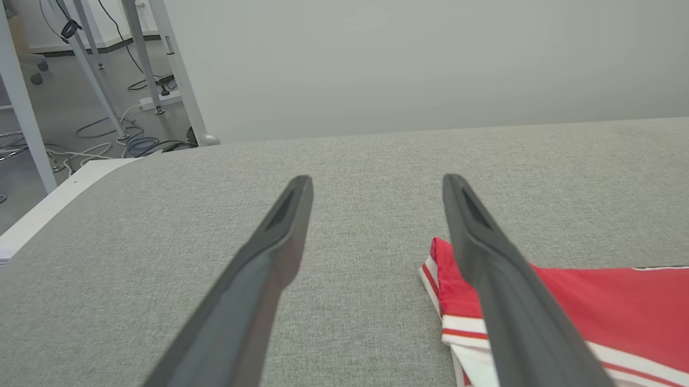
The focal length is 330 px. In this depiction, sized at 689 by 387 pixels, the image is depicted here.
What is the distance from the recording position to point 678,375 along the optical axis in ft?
0.563

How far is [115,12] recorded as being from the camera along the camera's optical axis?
2393mm

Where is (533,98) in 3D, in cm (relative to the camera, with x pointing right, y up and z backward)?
(37.9, 18.9, -62.6)

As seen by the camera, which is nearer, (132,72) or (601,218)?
(601,218)

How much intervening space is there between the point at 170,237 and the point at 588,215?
0.374 m

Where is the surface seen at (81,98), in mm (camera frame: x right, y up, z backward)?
(-1396, 502, -1759)

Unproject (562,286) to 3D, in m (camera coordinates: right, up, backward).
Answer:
(0.149, -0.064, -0.223)

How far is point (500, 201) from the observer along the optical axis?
30.3 centimetres

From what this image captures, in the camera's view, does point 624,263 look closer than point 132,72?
Yes

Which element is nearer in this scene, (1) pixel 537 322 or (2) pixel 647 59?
(1) pixel 537 322

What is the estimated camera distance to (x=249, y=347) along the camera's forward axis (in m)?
0.067

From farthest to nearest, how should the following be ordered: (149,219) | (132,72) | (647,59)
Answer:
(132,72) → (647,59) → (149,219)

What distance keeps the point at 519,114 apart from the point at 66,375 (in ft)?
2.434

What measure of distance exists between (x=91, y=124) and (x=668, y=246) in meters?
1.895

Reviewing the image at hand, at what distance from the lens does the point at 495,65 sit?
0.593m

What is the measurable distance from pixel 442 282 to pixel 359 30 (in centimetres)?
50.4

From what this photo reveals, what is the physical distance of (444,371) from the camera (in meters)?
0.201

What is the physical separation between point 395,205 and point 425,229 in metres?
0.042

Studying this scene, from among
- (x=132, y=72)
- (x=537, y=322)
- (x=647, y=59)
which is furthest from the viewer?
(x=132, y=72)

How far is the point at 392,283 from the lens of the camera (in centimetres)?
24.9

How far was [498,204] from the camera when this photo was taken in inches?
11.83

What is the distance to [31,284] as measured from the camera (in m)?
0.296

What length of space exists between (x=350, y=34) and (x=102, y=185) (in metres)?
0.450
